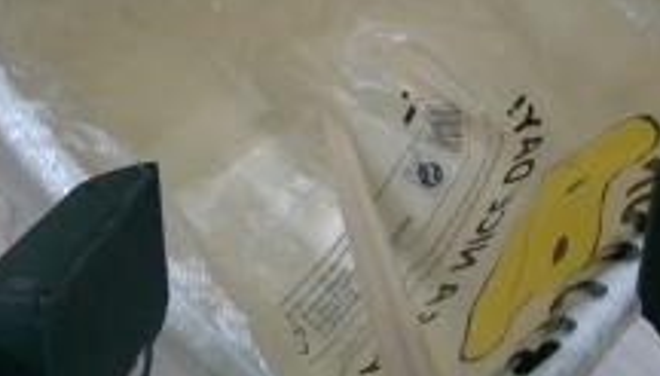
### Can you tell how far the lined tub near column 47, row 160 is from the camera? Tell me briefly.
0.127 m.

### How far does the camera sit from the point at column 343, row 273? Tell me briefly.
The point at column 343, row 273 sits about 0.265 m away.

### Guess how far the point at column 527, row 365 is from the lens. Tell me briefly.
It's 0.123 m away.

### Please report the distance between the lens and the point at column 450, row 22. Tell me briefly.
0.252 m or so.

